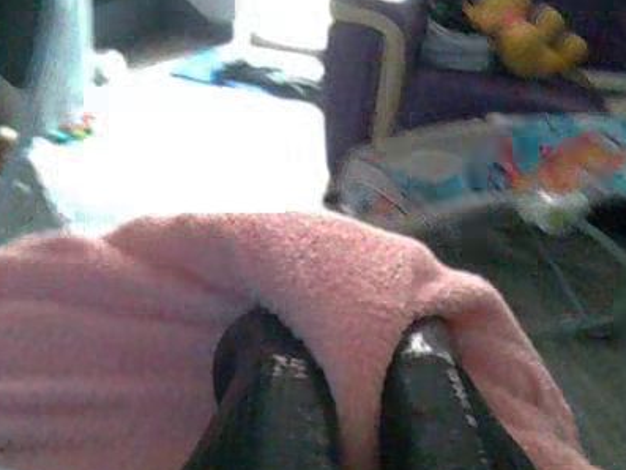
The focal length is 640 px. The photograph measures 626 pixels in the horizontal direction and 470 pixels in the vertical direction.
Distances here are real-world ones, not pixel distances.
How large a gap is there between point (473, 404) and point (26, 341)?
75 millimetres

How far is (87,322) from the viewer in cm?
10.6

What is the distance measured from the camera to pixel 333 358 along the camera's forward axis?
71 mm

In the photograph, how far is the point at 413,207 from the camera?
1.291 metres

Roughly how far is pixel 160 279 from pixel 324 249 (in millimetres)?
34

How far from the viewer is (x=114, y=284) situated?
0.351ft

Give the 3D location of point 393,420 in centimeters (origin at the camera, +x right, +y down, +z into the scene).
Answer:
(0.8, 1.9, 6.6)

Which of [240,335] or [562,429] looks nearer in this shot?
[240,335]

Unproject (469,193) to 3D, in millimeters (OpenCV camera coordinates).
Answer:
(316, -83, 1325)

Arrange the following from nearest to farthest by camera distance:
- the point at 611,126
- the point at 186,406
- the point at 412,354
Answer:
1. the point at 412,354
2. the point at 186,406
3. the point at 611,126

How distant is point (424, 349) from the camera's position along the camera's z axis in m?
0.074

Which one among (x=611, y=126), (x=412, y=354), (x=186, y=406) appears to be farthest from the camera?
(x=611, y=126)

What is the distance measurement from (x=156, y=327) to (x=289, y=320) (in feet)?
0.117

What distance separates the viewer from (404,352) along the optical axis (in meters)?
0.073

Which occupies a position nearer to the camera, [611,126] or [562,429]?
[562,429]

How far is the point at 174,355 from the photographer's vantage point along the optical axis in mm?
103

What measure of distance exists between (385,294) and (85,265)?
56 millimetres

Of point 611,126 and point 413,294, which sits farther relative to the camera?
point 611,126

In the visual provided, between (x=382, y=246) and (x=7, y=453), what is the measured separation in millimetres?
65

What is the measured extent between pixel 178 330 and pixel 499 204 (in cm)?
106.5

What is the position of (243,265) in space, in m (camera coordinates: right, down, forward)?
(-0.010, 0.004, 0.090)

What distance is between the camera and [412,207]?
128.7cm

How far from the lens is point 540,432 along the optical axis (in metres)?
0.096
